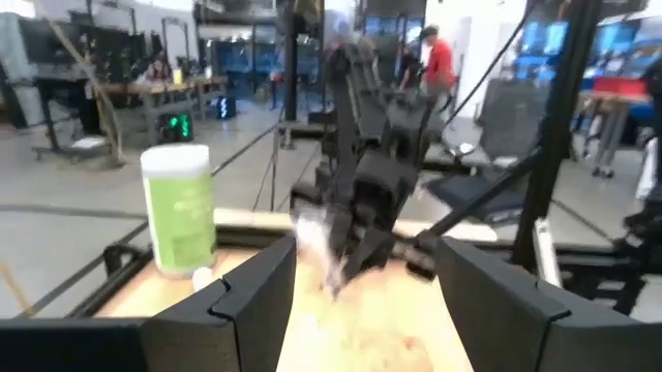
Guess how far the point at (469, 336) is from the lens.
The camera sees the point at (469, 336) at a depth of 85 mm.

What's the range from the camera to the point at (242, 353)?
The point at (242, 353) has a depth from the camera of 63 mm.

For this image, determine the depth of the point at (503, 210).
The range from the camera to the point at (503, 210) is 1807 mm.

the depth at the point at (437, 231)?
The distance between the lens and the point at (437, 231) is 647 mm.

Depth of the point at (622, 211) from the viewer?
The camera is separated from the point at (622, 211) by 3133 mm.

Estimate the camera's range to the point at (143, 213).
From where the picture was taken, the point at (143, 213) is about 2701 mm away.

